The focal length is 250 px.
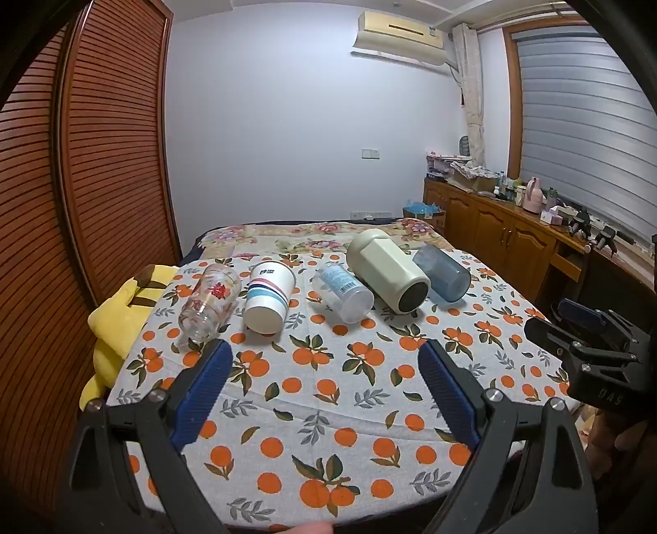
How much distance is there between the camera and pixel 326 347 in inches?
11.83

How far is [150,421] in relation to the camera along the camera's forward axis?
0.05 meters

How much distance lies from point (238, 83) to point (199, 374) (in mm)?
2326

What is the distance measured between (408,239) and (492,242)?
71.1cm

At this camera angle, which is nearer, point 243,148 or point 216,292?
point 216,292

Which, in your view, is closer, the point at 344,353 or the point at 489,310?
the point at 344,353

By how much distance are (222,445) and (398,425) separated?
167 millimetres

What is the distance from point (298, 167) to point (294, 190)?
0.22 m

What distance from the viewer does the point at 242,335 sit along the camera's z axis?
0.31 m

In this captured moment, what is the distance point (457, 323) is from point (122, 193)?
1086mm

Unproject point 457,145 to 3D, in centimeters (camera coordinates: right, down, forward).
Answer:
(139.1, -135.0, 215.3)

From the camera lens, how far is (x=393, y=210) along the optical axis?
7.923 feet

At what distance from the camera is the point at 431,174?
219.7 cm

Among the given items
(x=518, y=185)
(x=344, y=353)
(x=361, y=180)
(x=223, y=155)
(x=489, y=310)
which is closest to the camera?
(x=344, y=353)

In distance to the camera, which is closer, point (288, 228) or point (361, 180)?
point (288, 228)

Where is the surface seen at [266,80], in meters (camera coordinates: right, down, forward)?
(-0.504, -1.620, 1.627)

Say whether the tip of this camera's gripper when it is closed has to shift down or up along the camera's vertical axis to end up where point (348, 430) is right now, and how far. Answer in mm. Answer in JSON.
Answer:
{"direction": "down", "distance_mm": 112}

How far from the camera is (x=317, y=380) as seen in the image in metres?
0.25

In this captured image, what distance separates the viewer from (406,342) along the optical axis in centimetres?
30.7

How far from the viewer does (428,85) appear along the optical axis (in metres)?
1.81

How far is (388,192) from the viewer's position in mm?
2317

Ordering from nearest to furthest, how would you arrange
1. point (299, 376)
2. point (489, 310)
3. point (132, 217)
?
point (299, 376) → point (489, 310) → point (132, 217)

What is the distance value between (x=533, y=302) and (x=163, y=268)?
1.82m

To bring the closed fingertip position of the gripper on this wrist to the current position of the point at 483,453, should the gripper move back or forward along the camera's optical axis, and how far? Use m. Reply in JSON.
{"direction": "back", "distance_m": 0.086}

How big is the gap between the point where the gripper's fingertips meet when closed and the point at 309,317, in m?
0.22

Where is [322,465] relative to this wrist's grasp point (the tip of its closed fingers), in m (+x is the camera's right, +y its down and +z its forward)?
(-0.003, 0.129, 0.038)

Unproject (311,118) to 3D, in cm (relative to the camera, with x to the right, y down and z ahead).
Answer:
(-12.9, -131.8, 187.0)
